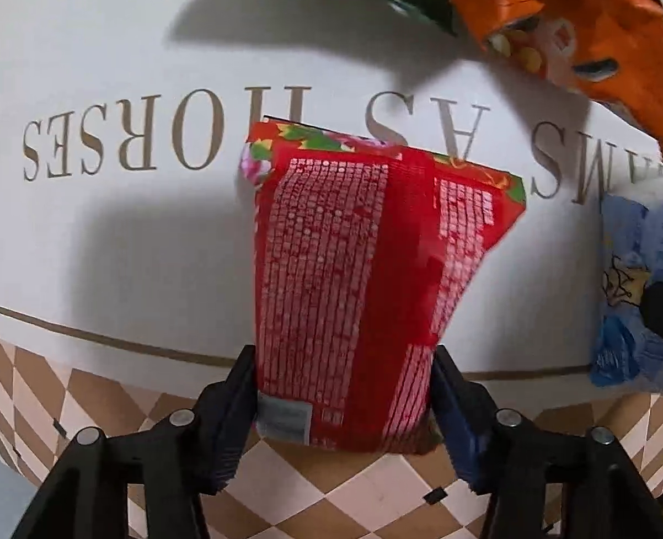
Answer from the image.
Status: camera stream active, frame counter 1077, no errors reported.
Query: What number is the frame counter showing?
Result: Frame 1077
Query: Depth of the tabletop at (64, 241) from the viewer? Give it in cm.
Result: About 12.3 centimetres.
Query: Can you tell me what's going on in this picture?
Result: Two black gripper fingers are on either side of a red packet on a white surface with printed lettering, with parts of an orange and a blue packet at the edge.
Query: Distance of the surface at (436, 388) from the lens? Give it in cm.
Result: About 8.7 centimetres.
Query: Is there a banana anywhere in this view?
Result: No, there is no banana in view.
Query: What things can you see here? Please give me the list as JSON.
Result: ["red packet", "orange packet", "blue packet", "black gripper fingers", "white surface with printed lettering", "brown and white diamond pattern"]
